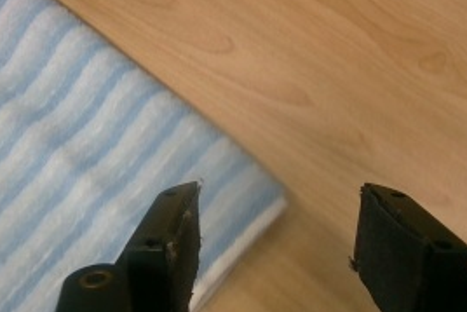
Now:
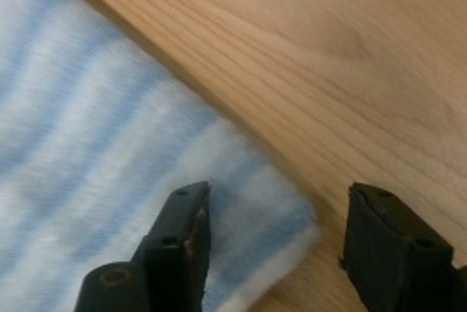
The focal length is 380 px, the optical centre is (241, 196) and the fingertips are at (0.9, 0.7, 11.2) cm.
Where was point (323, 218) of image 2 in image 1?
[292, 201]
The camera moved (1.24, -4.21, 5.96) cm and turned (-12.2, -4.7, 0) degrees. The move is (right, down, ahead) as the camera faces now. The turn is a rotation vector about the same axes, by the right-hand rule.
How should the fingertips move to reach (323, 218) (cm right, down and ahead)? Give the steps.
Match in image 1: (292, 201)
Lens distortion: small
Without the rotation = (292, 201) rotated by (12.2, 4.7, 0) degrees = (326, 118)
Shift in y = 118 - 218 = -100 px
Pixels from centre = 118 - 196 = -78 px
Depth = (focal length * move down - pixels from centre * move ahead) / shift = (380 * (-4.21) - (-78) * 5.96) / (-100) = (-1599.8 - (-464.88)) / (-100) = -1134.92 / (-100) = 11.3 cm
Right of the camera = (x - centre x) * depth / focal length = (323 - 241) * 11.3 / 380 = 2.4 cm
Down from the camera = (y - centre y) * depth / focal length = (218 - 196) * 11.3 / 380 = 0.7 cm
Offset = (right, down, depth) - fingertips = (2.4, 0.7, 11.3) - (0.9, 0.7, 11.2) = (1.5, 0.0, 0.1) cm
Between the fingers? yes
